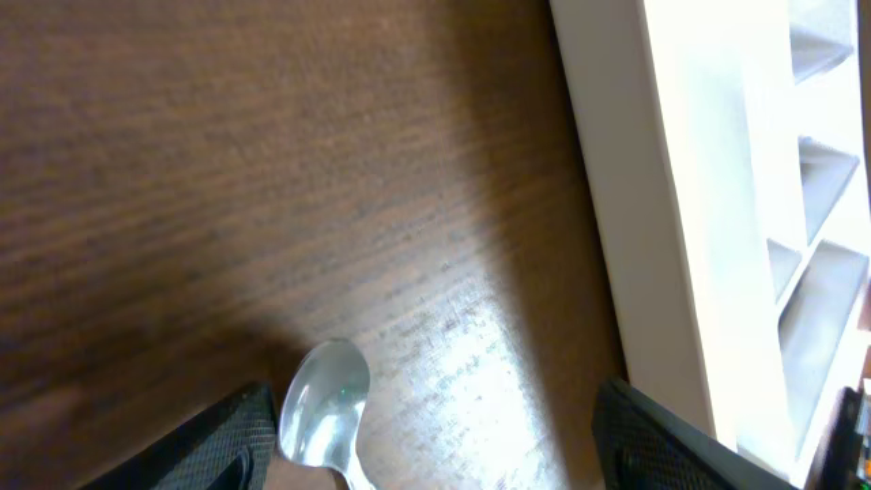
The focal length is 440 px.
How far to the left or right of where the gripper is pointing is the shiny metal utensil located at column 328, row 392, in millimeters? 27 millimeters left
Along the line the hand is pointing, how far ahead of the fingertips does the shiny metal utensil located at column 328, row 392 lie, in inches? 0.5 inches
